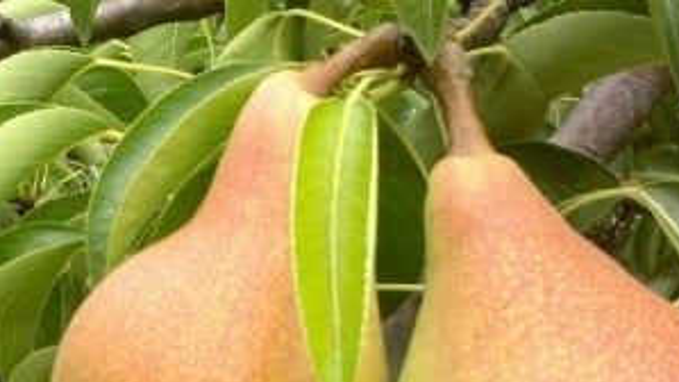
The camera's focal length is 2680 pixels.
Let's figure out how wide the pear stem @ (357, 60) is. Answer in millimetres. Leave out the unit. 6
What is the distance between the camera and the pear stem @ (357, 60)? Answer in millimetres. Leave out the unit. 598
